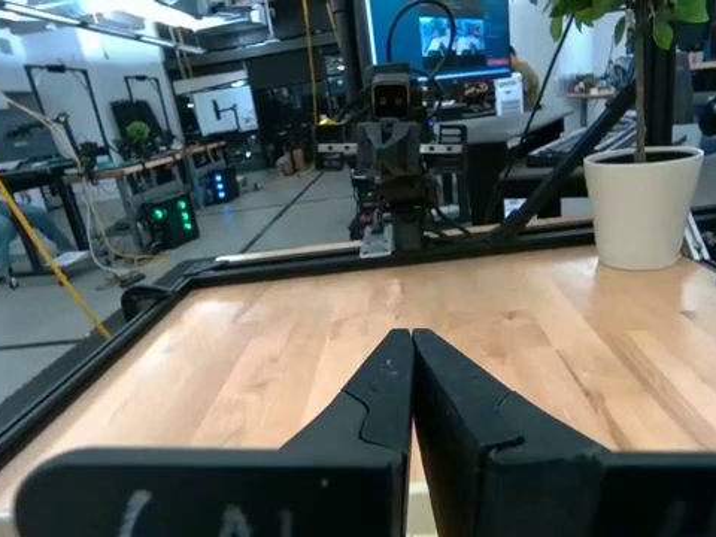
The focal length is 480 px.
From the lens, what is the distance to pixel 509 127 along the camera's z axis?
113.9 cm

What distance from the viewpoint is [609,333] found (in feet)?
1.54

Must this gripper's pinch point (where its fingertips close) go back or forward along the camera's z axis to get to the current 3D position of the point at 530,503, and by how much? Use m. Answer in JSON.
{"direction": "back", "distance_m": 0.063}

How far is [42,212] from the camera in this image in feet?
13.85

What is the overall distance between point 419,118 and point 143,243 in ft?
14.36

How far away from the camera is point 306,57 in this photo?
5335mm

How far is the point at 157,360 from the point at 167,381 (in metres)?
0.06

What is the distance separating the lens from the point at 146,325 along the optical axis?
0.66 m

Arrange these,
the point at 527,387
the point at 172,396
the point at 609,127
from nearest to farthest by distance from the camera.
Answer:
the point at 527,387 < the point at 172,396 < the point at 609,127

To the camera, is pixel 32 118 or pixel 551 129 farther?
pixel 32 118

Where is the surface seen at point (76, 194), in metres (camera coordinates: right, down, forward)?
(-2.516, -0.660, 4.334)

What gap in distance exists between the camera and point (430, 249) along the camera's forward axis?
752 millimetres

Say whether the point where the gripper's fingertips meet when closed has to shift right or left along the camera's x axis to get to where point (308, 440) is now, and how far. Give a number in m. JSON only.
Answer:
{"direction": "left", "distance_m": 0.018}

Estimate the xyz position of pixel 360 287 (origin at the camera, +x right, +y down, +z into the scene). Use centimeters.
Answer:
(0.3, 2.7, 69.7)

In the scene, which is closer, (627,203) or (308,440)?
(308,440)

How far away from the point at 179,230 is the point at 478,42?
3.82 meters

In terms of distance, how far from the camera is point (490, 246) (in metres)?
0.74

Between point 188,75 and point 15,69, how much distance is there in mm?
1698

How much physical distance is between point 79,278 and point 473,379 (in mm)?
4571

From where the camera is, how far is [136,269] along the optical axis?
13.072 feet

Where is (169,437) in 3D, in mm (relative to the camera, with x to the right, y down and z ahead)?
(-163, 147, 417)

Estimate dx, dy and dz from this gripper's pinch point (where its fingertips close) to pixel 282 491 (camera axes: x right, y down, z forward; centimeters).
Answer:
(-1.7, -0.4, -7.4)

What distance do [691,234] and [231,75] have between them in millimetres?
5545

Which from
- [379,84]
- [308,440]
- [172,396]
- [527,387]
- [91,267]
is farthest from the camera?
[91,267]

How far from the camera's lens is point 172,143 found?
5143 millimetres

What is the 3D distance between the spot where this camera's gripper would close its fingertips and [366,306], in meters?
0.52

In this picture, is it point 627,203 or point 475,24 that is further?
point 475,24
